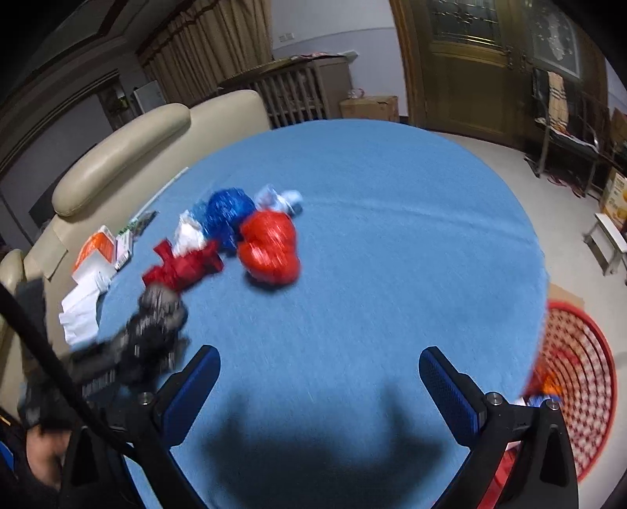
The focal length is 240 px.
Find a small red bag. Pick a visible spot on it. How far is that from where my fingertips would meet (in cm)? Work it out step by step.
Where the fingertips would meet: at (318, 341), depth ~ 12.9 cm
Small red bag: at (266, 251), depth ~ 20.2 cm
Ahead = object depth - fingertip depth = 20.2 - 12.9 = 7.3 cm
Right of the fingertips ~ -4.4 cm
Down from the fingertips ~ -5.7 cm
Straight-line distance = sqrt(ahead**2 + right**2 + down**2) = sqrt(7.3**2 + (-4.4)**2 + (-5.7)**2) = 10.3 cm
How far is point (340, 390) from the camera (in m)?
0.159
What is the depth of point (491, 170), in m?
0.290
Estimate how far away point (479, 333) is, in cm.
15.5
